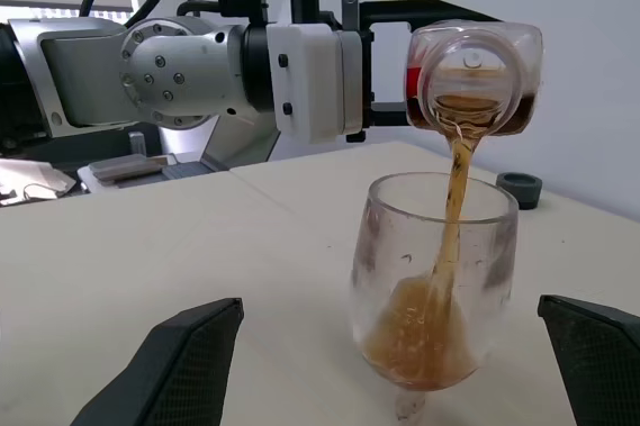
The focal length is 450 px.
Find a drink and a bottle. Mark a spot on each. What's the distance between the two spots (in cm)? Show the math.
Drink: pixel (416, 345), depth: about 17.1 cm
Bottle: pixel (463, 62), depth: about 15.5 cm
Gap across the image: about 10.3 cm
Depth gap = 17.1 - 15.5 = 1.6 cm
Straight-line distance = sqrt(gap across the image^2 + depth gap^2) = sqrt(10.3^2 + 1.6^2) = 10.4 cm
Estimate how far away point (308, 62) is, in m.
0.185
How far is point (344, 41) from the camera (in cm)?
19.1
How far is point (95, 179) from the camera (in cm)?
101.1
